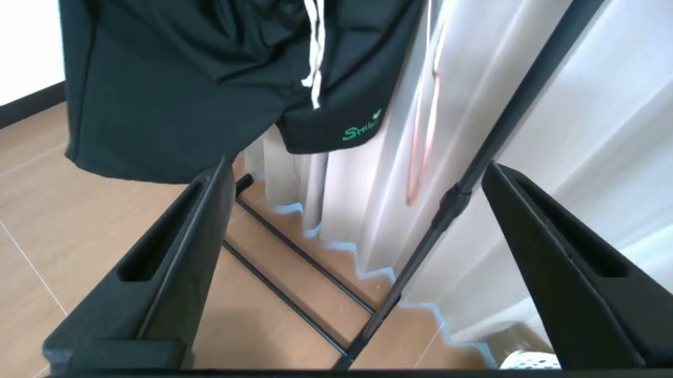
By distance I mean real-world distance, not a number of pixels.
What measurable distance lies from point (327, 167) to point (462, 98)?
0.463 meters

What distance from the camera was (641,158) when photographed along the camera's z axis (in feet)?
1.617

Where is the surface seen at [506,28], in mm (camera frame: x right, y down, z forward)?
(256, -238, 498)

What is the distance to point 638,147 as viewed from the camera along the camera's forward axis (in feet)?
1.620

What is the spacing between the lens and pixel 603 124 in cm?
51.8

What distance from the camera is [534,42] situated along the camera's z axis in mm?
481

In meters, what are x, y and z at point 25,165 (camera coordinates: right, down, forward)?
(-1.261, -0.096, 1.369)

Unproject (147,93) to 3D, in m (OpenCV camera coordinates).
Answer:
(-0.311, -0.159, 0.563)

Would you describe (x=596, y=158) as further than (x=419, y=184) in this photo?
No

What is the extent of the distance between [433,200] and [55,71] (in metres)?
1.750

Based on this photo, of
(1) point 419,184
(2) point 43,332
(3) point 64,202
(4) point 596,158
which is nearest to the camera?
(4) point 596,158

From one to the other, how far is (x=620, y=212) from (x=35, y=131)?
2036 millimetres

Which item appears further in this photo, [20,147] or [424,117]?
[20,147]

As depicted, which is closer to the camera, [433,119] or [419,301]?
[433,119]

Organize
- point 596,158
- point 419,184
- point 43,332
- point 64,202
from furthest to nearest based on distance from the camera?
point 64,202 → point 43,332 → point 419,184 → point 596,158

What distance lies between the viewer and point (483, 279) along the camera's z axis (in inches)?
36.14

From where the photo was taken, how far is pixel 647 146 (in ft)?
1.586

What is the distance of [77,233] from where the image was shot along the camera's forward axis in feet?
3.995

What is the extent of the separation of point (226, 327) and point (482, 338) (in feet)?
2.693

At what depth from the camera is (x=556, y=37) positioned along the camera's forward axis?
0.949ft

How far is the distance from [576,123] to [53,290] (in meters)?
1.492

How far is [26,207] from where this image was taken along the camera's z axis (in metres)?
1.258

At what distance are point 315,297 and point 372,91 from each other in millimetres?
813
